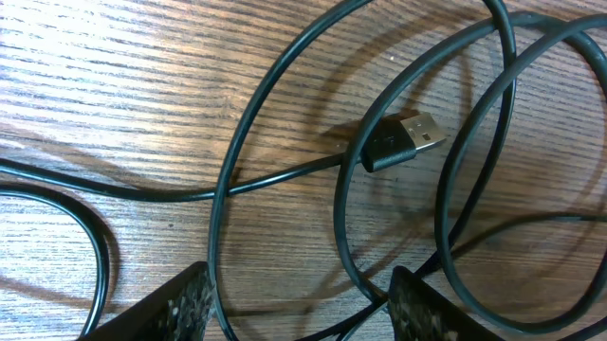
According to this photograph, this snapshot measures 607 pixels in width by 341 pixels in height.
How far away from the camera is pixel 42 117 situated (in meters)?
0.082

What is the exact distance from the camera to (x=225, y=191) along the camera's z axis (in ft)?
0.324

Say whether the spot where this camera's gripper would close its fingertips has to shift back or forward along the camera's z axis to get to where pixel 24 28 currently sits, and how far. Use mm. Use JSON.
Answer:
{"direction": "back", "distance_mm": 20}

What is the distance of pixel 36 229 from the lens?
0.300ft

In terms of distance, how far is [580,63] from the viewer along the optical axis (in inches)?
4.61

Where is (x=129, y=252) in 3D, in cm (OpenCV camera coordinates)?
(-5.8, 2.7, 10.0)

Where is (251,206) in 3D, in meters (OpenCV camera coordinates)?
(-0.018, 0.012, 0.105)

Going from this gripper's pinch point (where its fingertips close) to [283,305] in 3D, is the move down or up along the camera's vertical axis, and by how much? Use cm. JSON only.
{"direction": "down", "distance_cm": 2.0}

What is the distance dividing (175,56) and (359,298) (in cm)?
11.4

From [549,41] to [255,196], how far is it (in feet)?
0.375

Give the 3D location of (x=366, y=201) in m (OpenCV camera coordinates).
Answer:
(0.023, 0.011, 0.115)

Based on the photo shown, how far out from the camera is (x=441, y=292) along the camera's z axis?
5.53 inches

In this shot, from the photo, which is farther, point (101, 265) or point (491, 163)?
point (491, 163)

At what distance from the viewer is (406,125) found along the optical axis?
0.342ft

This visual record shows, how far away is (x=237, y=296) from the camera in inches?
4.55

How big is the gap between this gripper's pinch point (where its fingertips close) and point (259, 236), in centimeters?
2.3

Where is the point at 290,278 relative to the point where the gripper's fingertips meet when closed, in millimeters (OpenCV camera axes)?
(-4, 7, 23)

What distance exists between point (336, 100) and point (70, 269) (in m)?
0.101

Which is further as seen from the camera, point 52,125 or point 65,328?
point 65,328

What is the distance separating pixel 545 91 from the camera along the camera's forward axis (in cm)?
11.8

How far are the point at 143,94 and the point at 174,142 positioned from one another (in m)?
0.016

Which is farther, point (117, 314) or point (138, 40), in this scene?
point (117, 314)

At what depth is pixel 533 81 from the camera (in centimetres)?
11.5

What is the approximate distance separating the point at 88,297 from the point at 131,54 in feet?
0.266

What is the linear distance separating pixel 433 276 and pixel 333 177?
7.0 centimetres
